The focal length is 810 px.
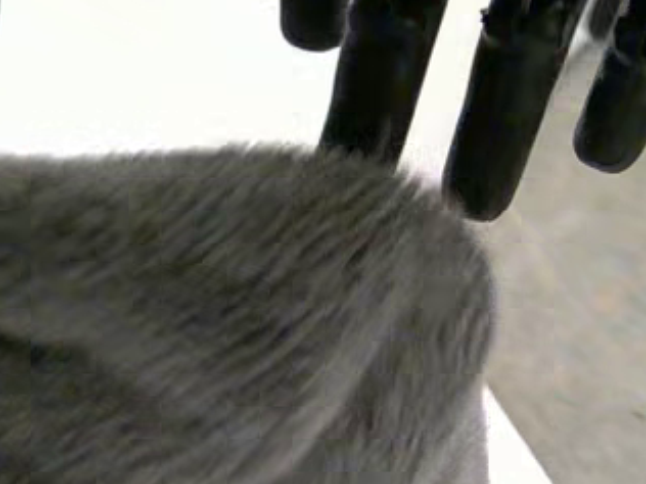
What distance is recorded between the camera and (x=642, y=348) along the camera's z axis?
2.427 feet

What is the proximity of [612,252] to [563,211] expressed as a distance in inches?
3.02

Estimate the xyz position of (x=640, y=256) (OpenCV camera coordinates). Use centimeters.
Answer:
(30.0, 1.5, 77.7)

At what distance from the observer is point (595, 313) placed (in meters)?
0.78

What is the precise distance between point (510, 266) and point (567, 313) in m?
0.09

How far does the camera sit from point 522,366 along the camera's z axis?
31.97 inches

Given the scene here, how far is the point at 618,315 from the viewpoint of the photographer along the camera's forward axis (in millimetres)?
767

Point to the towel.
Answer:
(189,364)

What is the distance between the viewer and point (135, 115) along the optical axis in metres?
0.76

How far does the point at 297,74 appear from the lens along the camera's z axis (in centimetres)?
80.3

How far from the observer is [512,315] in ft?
2.76

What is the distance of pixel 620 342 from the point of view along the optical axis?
75.5 cm

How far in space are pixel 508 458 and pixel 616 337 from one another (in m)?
0.16

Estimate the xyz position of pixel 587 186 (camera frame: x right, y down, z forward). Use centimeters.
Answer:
(26.9, -5.4, 84.6)
